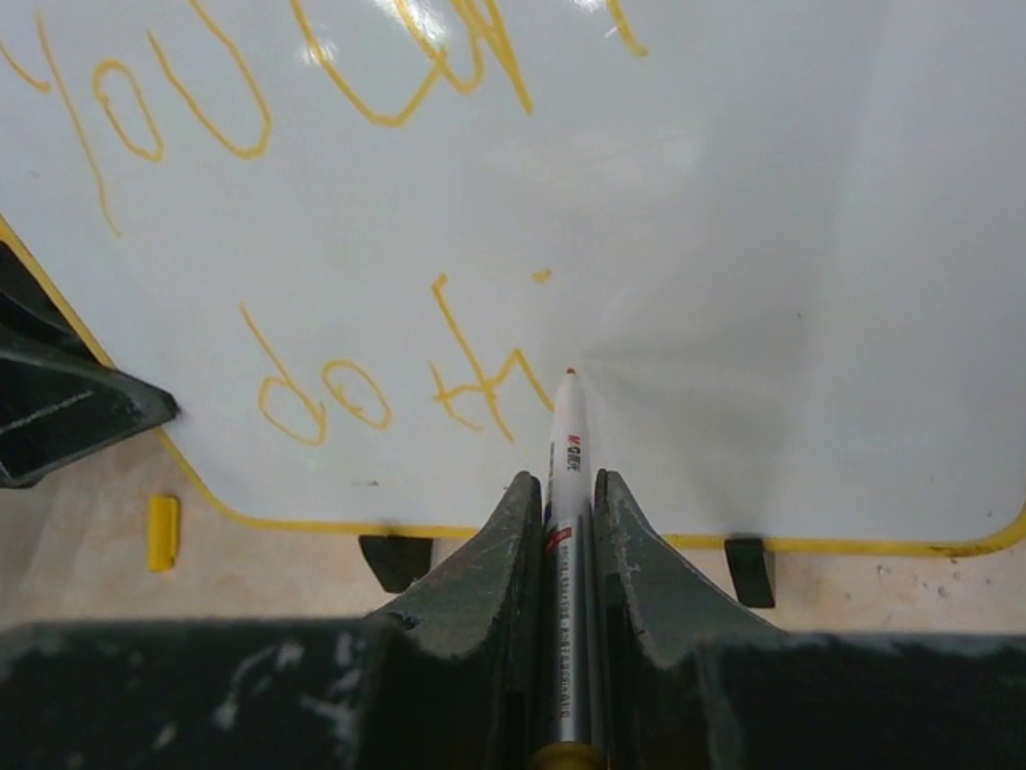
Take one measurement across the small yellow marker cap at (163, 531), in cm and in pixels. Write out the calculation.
True span ≈ 4.0 cm
Edge pixels: (163, 496), (163, 570)
Apparent span = 570 - 496 = 74 px
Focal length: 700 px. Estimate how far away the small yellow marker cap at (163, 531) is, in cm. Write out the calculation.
Distance = focal length × true span / apparent span = 700 × 4.0 / 74 = 37.8 cm
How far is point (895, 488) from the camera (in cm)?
20.7
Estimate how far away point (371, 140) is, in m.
0.19
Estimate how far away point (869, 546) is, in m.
0.22
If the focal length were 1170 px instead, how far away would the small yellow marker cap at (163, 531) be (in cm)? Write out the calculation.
Distance = focal length × true span / apparent span = 1170 × 4.0 / 74 = 63.2 cm
